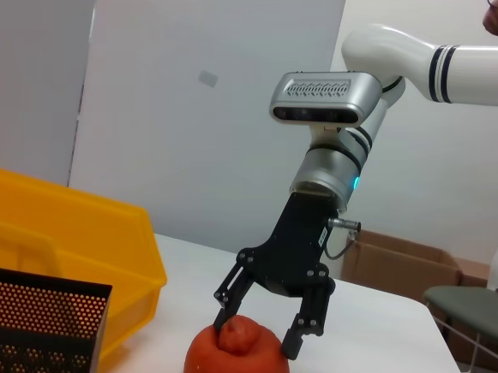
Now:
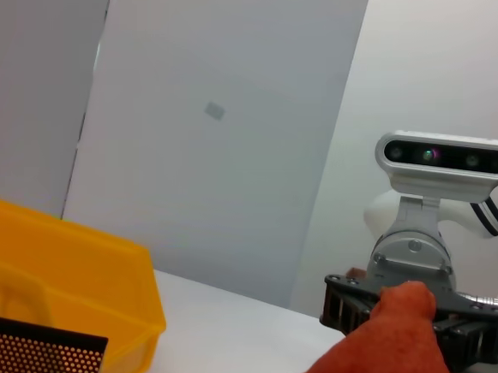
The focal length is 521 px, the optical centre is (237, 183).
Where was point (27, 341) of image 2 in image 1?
[41, 291]
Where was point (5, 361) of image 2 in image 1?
[24, 309]
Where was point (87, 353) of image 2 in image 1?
[95, 299]
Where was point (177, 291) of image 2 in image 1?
[179, 252]
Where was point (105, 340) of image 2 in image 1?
[109, 287]
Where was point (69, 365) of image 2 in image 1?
[79, 310]
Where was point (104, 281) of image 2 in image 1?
[108, 242]
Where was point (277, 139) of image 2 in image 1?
[269, 104]
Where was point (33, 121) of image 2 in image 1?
[34, 95]
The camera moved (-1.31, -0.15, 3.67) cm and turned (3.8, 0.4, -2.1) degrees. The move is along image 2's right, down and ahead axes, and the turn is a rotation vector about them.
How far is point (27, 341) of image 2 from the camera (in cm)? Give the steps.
In image 1: (41, 291)
Lens distortion: small
With the camera's turn undone = (41, 291) rotated by (-3.8, -0.4, 2.1) degrees = (29, 320)
Shift in y = 320 - 341 = -21 px
Pixels from centre = 320 - 183 = 137 px
Depth = (focal length · move down - pixels from centre · move ahead) / shift = (521 · (-0.15) - 137 · 3.67) / (-21) = (-78.15 - 502.79) / (-21) = -580.94 / (-21) = 27.7 cm
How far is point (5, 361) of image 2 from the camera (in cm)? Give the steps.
In image 1: (24, 309)
Lens distortion: small
With the camera's turn undone = (24, 309) rotated by (-3.8, -0.4, 2.1) degrees = (11, 338)
Shift in y = 338 - 361 = -23 px
Pixels from centre = 338 - 183 = 155 px
Depth = (focal length · move down - pixels from centre · move ahead) / shift = (521 · (-0.15) - 155 · 3.67) / (-23) = (-78.15 - 568.85) / (-23) = -647 / (-23) = 28.1 cm
